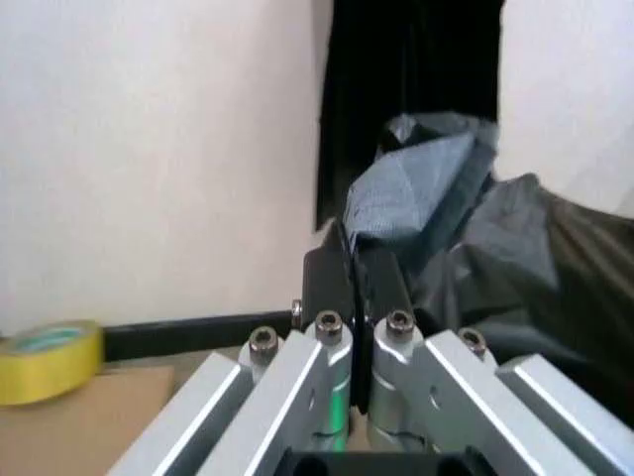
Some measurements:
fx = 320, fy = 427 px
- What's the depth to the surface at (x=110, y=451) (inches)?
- approximately 14.9 in
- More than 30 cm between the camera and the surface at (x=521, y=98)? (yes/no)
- yes
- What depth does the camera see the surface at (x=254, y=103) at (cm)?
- approximately 42.9 cm
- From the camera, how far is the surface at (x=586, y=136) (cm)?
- approximately 52.4 cm
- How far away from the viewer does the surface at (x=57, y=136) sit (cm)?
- approximately 40.7 cm
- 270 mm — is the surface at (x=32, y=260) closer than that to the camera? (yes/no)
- no
